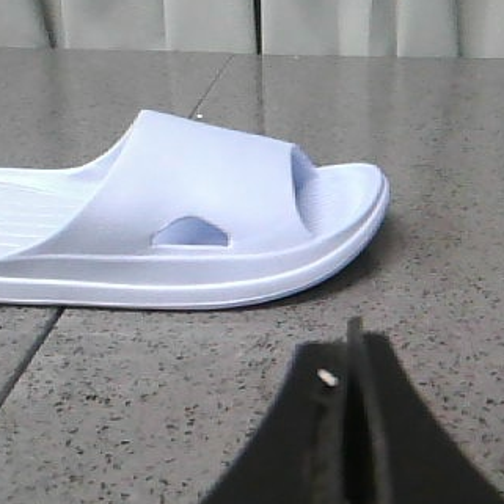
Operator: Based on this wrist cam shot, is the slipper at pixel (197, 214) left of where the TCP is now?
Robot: Yep.
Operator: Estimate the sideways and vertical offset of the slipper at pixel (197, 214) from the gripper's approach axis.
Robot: Move 5.8 cm left and 5.0 cm down.
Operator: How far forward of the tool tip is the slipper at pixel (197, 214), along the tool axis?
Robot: It's 19.3 cm.
